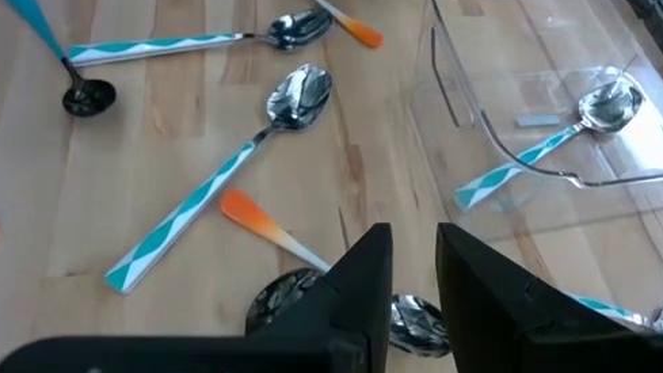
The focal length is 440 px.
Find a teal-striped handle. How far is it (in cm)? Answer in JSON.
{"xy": [134, 263], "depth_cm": 25.6}
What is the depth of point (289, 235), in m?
0.29
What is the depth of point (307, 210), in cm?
29.9
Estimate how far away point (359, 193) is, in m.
0.31
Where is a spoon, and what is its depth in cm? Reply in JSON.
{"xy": [300, 96], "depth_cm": 32.3}
